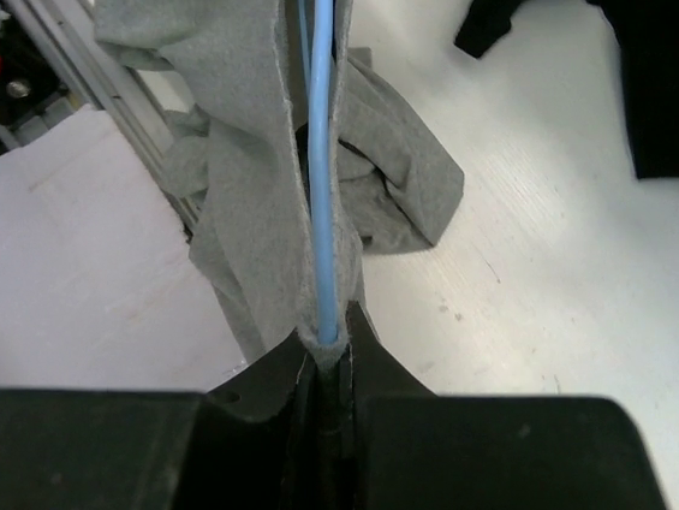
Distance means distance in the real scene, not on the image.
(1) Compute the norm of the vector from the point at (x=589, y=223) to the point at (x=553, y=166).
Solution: 6.0 centimeters
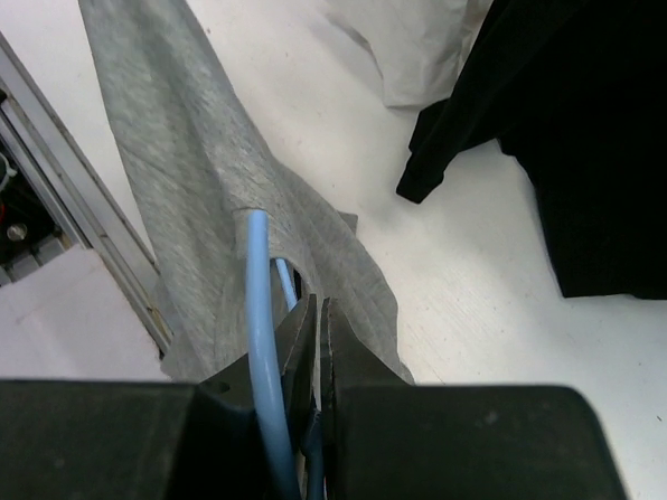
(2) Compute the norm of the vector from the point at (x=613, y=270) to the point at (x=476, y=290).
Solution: 13.5 centimeters
